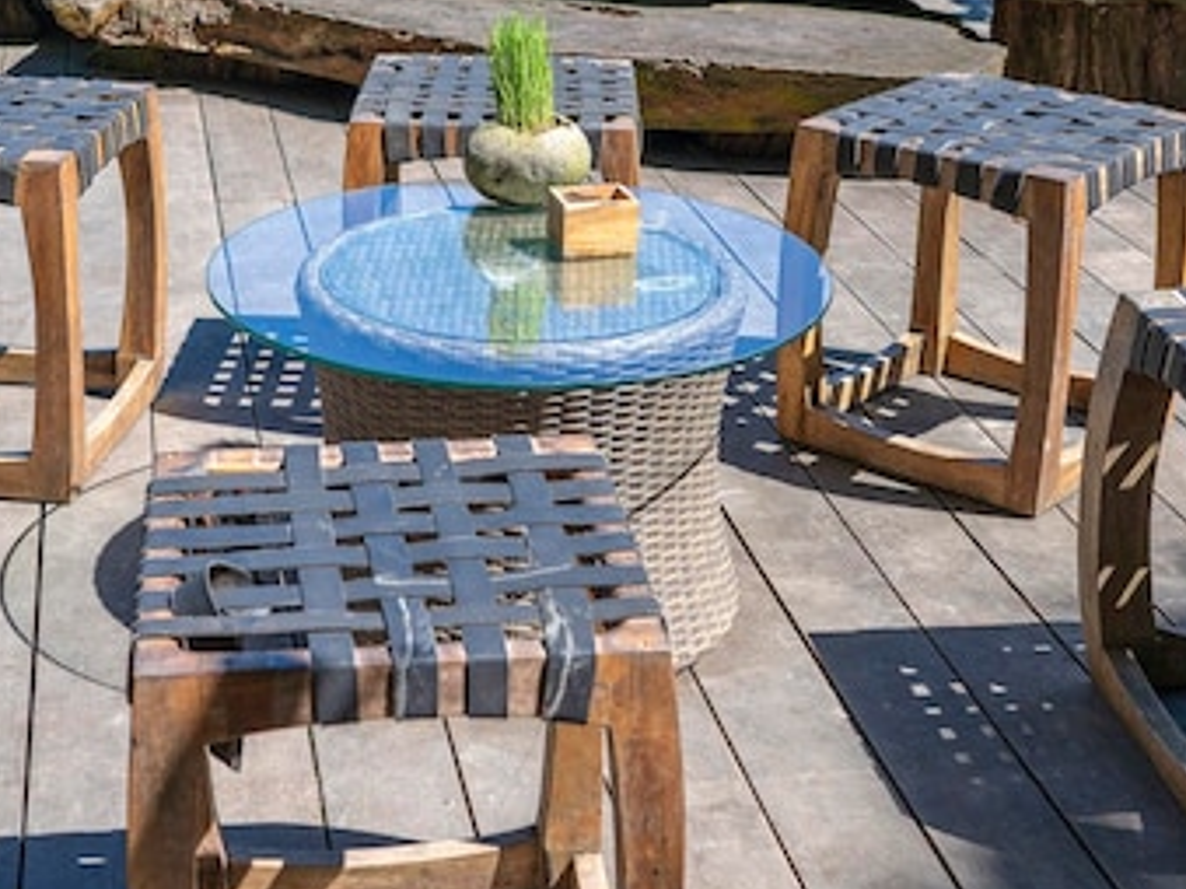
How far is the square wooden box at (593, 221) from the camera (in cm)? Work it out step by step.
Edges: (546, 221), (641, 221)
Real size ≈ 11.4 cm
Size in pixels = 641 − 546 = 95 px
Focal length ≈ 2000 px
Distance from the camera = focal length × real size ÷ size in pixels = 2000 × 11.4 ÷ 95 = 240.0 cm
